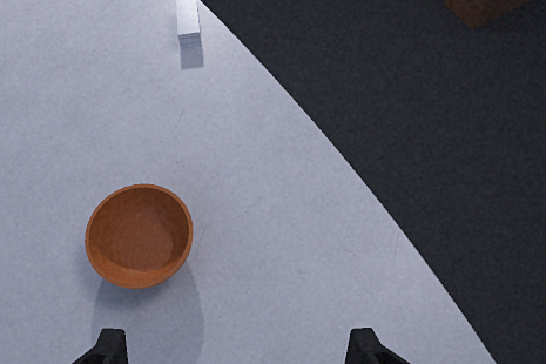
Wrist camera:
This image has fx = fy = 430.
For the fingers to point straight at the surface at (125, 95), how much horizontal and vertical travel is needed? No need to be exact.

Left by 0.10 m, up by 0.08 m.

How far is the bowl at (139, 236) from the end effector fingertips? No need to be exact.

Approx. 0.20 m.

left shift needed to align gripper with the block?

Yes.

